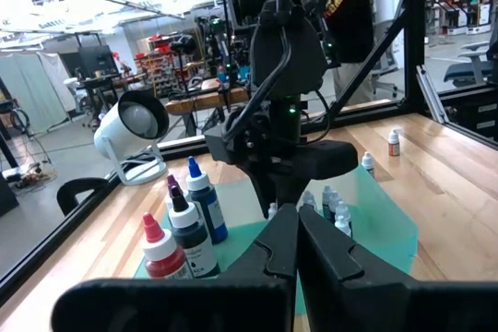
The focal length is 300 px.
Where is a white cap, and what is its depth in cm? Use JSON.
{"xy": [183, 218], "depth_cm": 28.7}
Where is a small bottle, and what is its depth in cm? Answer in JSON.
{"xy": [167, 266], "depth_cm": 25.2}
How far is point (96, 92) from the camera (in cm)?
403.7
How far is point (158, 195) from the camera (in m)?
0.596
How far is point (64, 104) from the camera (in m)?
4.109
